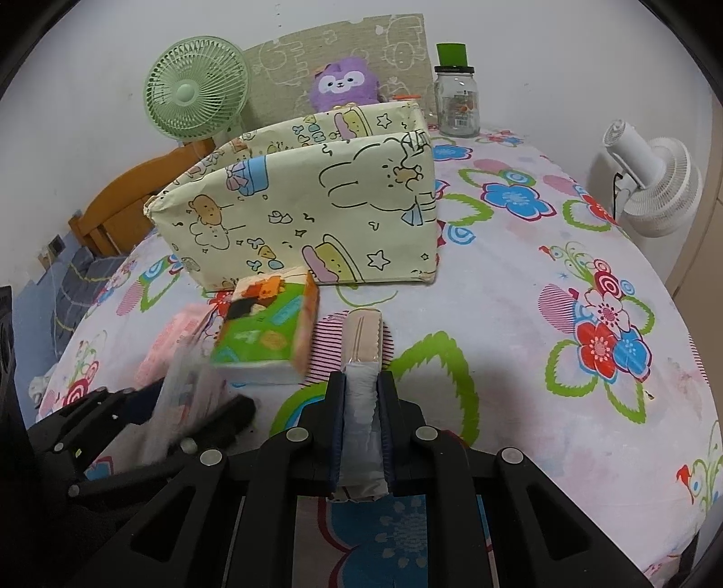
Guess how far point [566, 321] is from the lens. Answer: 5.4 inches
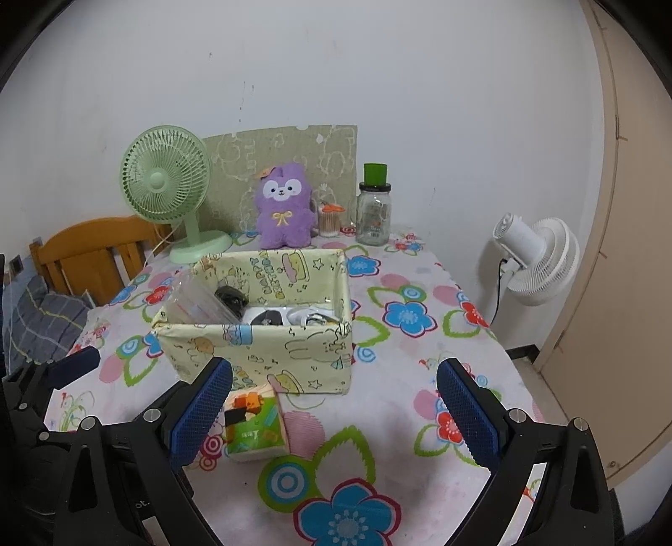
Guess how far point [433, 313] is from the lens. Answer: 14.8 inches
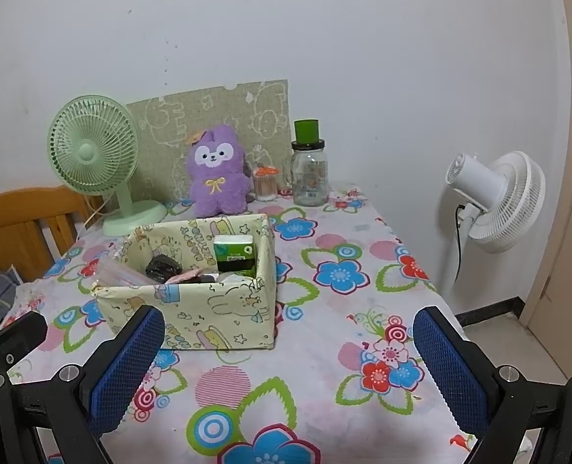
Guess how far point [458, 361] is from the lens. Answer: 2.9 inches
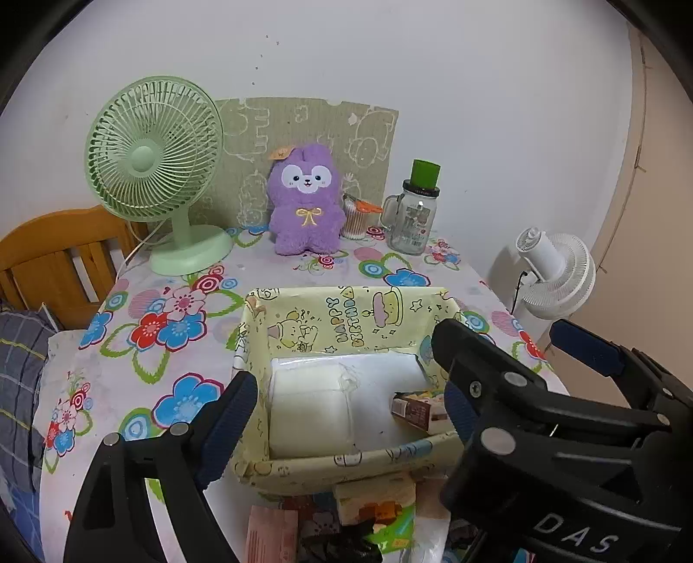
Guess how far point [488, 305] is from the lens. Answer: 16.7 inches
